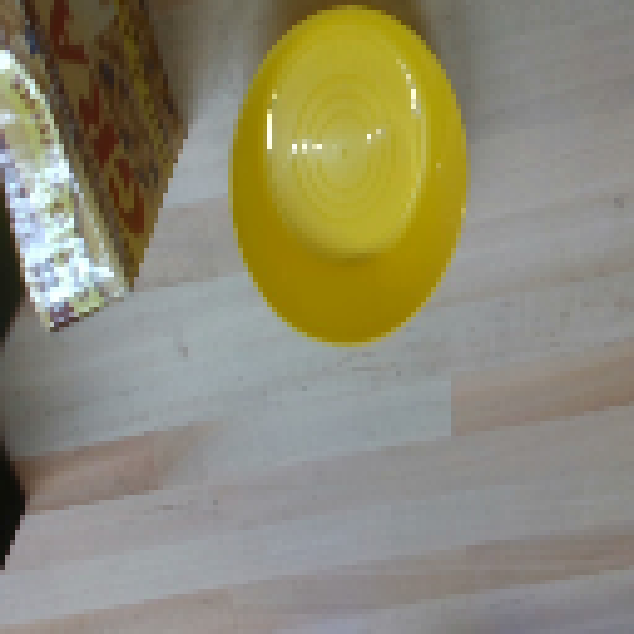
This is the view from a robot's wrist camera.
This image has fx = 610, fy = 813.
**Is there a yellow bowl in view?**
yes

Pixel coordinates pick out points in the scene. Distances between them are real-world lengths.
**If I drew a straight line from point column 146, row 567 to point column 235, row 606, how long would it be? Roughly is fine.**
Straight-line distance, point column 146, row 567 to point column 235, row 606: 7 centimeters.

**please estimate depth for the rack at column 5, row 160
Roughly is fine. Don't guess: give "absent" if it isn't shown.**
absent

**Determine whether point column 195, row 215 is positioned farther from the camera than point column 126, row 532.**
no

